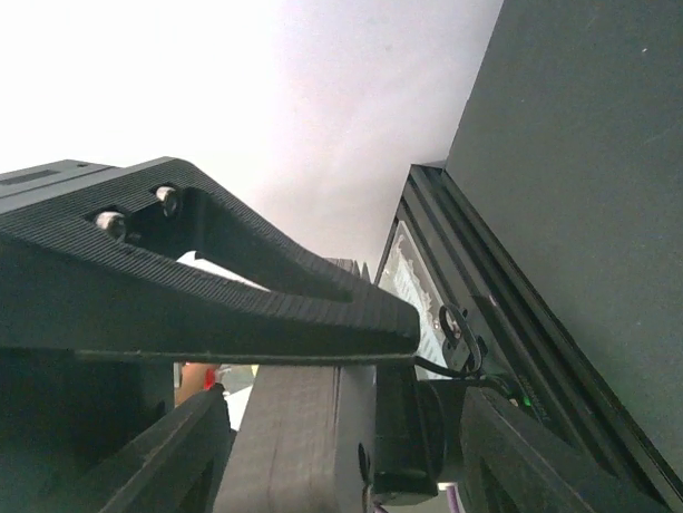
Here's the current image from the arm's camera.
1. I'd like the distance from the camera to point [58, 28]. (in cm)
38.9
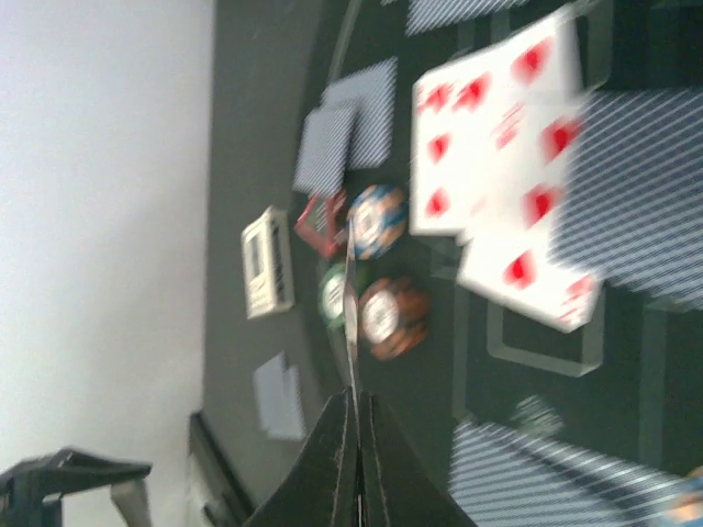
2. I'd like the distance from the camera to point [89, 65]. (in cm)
60.3
